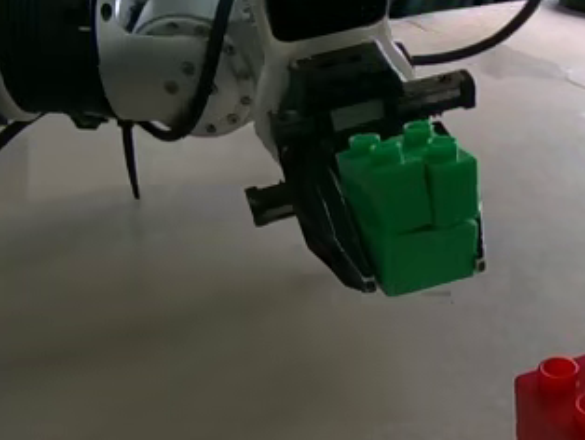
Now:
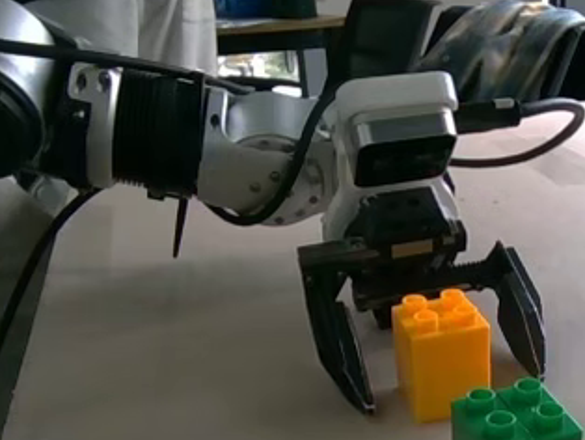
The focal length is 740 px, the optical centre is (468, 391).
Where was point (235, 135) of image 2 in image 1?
[137, 25]
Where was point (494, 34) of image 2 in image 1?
out of view
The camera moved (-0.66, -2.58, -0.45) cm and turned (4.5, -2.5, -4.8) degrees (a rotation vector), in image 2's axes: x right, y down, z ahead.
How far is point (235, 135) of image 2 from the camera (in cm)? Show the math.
In image 1: (137, 25)
Lens distortion: small
Corrected for the turn = (137, 25) rotated by (-4.5, 2.5, 4.8) degrees = (213, 77)
Parallax in y = 77 - 135 = -58 px
Pixels from centre = 77 - 391 = -314 px
Depth = (focal length × move down - pixels from centre × move ahead) / parallax = (740 × (-2.58) - (-314) × (-0.45)) / (-58) = (-1909.2 - 141.3) / (-58) = -2050.5 / (-58) = 35.4 cm
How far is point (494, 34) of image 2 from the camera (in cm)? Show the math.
In image 1: out of view, so can't triangulate
Depth by eye ≈ 99.5 cm
